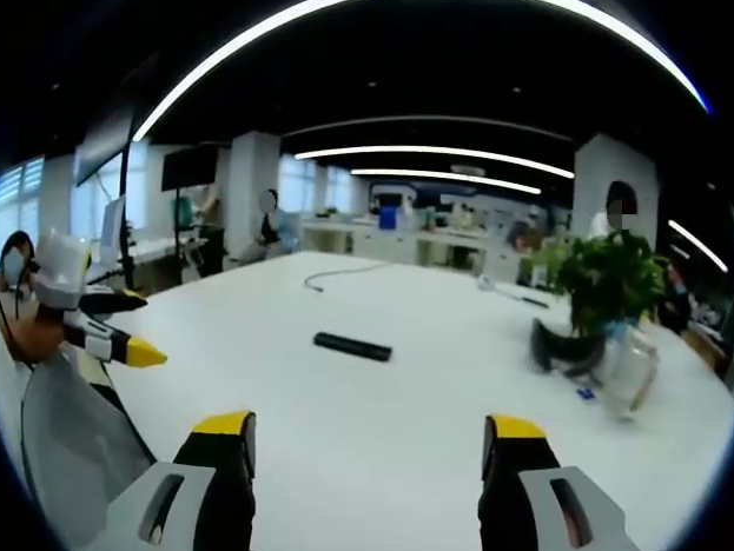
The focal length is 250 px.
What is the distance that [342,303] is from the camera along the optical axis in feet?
2.21

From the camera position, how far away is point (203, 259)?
2106mm

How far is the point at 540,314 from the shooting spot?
2.152 ft

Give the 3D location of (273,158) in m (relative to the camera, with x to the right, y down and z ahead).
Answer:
(-1.680, -2.171, 3.984)

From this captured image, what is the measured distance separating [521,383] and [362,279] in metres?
0.66

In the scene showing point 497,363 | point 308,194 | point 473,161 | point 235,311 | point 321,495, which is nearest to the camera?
point 321,495

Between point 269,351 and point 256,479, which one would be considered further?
point 269,351

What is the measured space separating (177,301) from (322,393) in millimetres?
584

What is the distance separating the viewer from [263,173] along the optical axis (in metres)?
3.86

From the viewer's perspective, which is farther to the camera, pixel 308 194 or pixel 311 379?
pixel 308 194

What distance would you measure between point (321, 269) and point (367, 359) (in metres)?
0.67

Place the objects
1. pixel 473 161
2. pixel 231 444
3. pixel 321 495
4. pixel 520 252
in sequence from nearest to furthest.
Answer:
pixel 231 444
pixel 321 495
pixel 520 252
pixel 473 161

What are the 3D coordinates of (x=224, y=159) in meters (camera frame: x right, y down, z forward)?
(-2.637, -2.231, 3.760)

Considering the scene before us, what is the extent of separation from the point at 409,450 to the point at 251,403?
21.5 cm

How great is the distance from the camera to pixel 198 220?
1742 millimetres

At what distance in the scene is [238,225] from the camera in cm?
385.9

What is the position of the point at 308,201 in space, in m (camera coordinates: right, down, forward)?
(-1.327, -1.687, 5.403)

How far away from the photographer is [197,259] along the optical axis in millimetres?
2048

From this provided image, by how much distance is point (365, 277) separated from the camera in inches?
37.10

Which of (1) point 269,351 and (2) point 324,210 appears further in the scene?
(2) point 324,210

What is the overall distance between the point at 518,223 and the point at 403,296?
2.85m

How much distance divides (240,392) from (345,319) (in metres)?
0.31

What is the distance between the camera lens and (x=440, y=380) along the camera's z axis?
36.1cm
